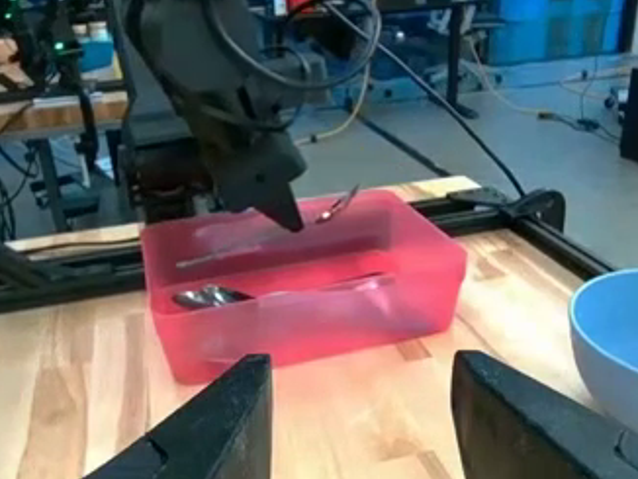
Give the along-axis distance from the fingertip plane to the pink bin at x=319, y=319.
The pink bin at x=319, y=319: 13.9 inches.
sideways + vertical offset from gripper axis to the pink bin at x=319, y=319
Move 0.3 inches to the left and 5.8 inches down.
